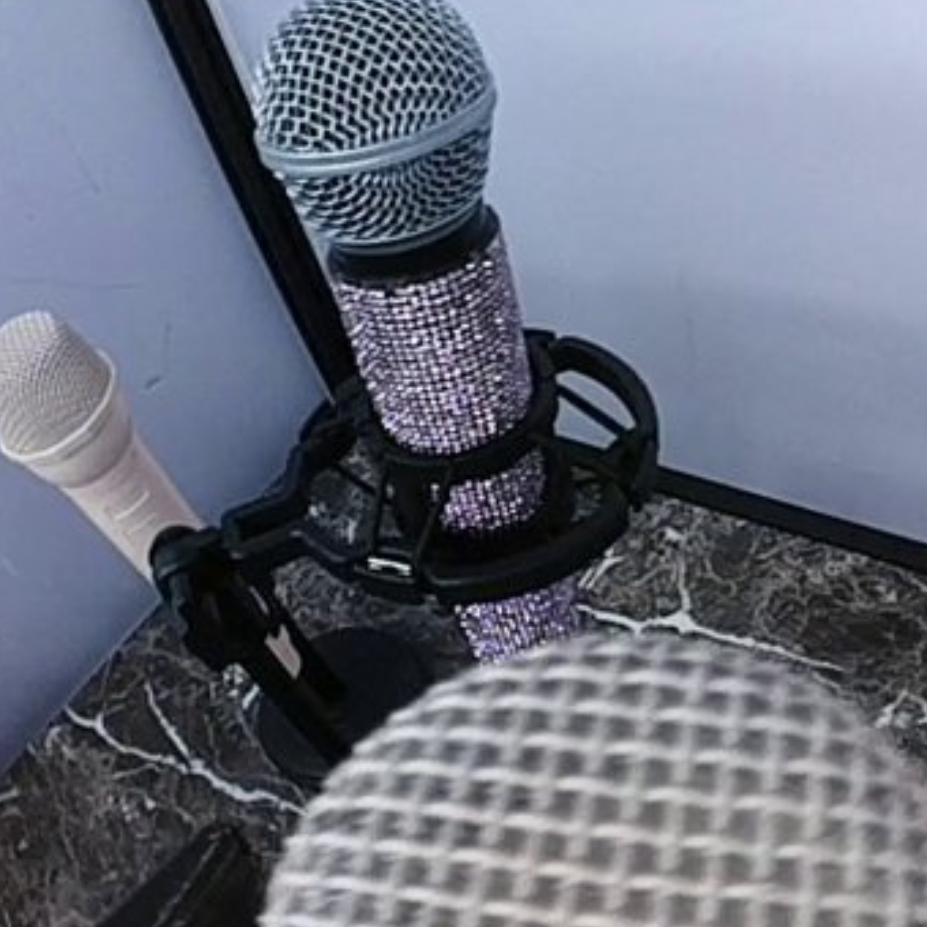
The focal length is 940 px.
Prompt: For the beige microphone at pixel column 44, row 388, what's the left/right correction for the gripper? A rough figure will do. Answer in a sentence.
Response: In the left-right direction, the beige microphone at pixel column 44, row 388 is displaced from the claw by 6in left.

Prompt: Along the tool's pointing axis, how far past the tip is the beige microphone at pixel column 44, row 388? A rough figure will do. Answer in a sentence.
Response: The approach depth from the fingertips to the beige microphone at pixel column 44, row 388 is about 7in.

